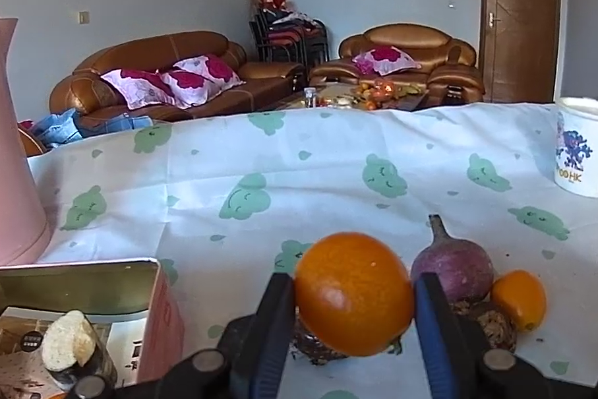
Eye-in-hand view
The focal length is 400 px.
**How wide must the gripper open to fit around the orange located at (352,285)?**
3.7 centimeters

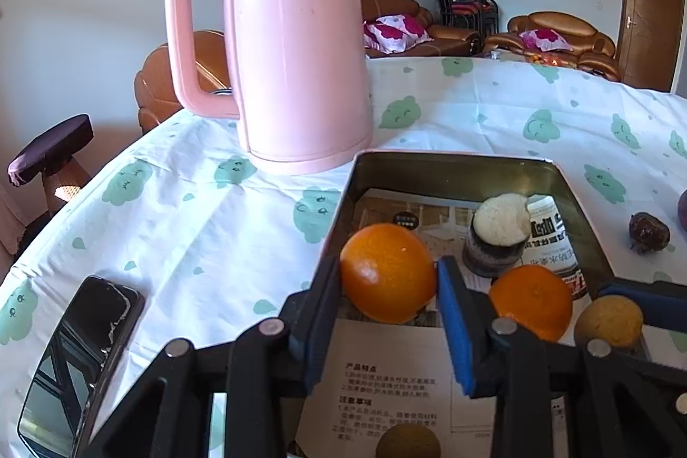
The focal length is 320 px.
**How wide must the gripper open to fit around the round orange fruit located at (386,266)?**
3.7 centimeters

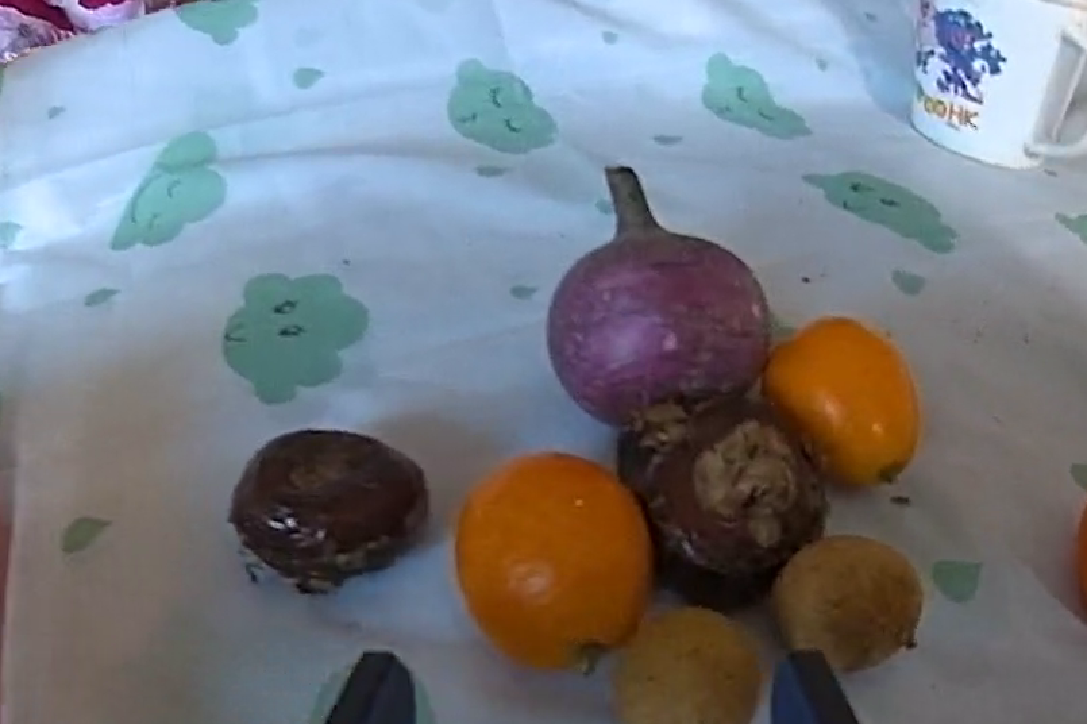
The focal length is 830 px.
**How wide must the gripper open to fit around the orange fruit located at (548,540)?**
3.5 centimeters

